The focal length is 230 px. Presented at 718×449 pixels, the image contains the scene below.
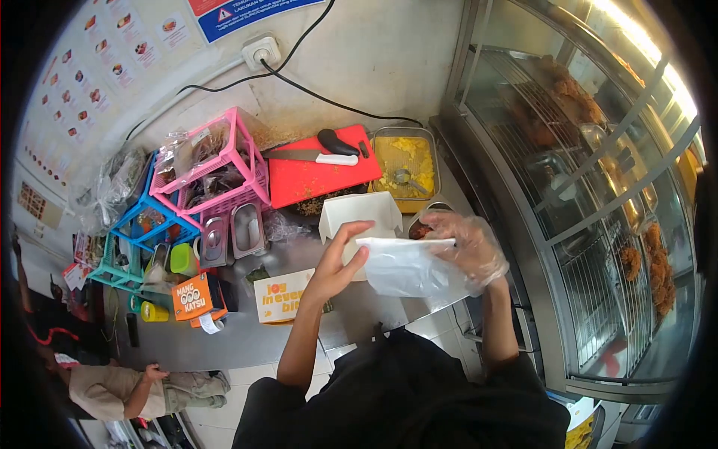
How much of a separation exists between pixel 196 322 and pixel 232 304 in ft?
0.500

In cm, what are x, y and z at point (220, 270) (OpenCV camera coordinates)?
(-51.3, 17.8, 70.6)

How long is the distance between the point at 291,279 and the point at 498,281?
1.456 ft

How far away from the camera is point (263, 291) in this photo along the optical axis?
51.7 centimetres

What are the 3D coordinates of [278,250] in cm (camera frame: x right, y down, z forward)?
(-26.7, 9.5, 70.3)

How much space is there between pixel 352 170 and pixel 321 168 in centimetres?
9.6

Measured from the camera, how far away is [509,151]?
554 millimetres

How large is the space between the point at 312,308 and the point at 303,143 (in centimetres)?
69.0

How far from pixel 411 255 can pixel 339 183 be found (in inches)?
16.15

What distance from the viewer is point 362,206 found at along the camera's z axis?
59.7cm

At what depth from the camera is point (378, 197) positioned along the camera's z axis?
59.5 centimetres

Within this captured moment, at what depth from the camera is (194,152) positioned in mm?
447

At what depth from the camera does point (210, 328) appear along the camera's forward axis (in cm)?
54.6

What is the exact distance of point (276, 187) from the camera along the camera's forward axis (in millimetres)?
698

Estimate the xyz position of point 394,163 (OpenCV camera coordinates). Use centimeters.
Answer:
(11.3, -19.8, 77.3)

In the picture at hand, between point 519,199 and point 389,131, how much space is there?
538mm

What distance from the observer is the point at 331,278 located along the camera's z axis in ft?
1.025

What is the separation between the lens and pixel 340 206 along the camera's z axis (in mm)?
598
